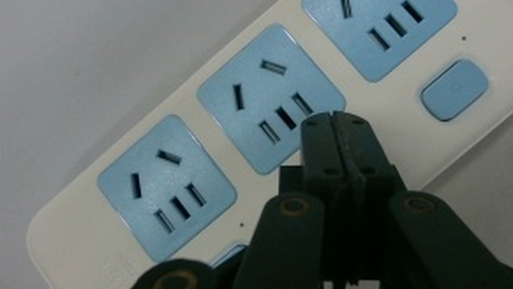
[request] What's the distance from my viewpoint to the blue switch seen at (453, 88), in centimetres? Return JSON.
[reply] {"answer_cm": 10.8}
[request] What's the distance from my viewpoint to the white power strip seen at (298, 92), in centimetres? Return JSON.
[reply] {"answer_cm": 11.4}
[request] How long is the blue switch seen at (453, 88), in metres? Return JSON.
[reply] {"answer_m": 0.018}
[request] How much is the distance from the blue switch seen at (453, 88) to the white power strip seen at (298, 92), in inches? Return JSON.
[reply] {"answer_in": 1.7}
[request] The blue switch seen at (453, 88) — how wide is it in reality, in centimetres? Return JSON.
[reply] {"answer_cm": 1.2}
